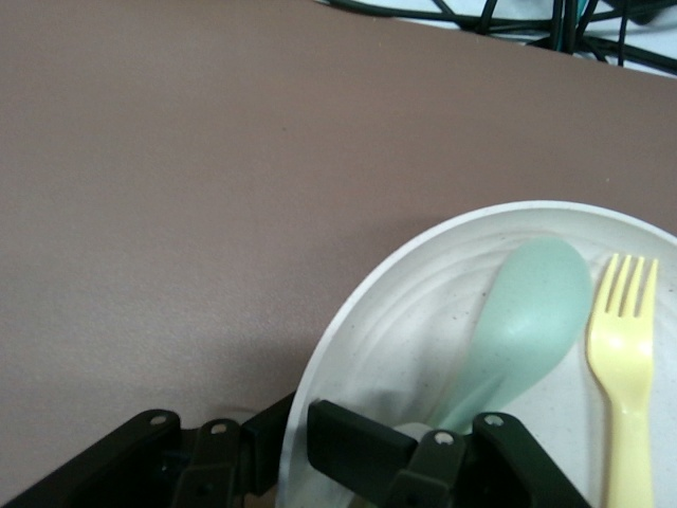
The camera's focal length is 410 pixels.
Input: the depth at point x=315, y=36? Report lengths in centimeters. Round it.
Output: 21 cm.
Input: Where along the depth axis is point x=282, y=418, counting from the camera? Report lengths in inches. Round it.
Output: 5 in.
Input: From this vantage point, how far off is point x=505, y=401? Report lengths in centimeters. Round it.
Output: 16 cm.
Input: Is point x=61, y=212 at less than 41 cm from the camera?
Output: Yep.
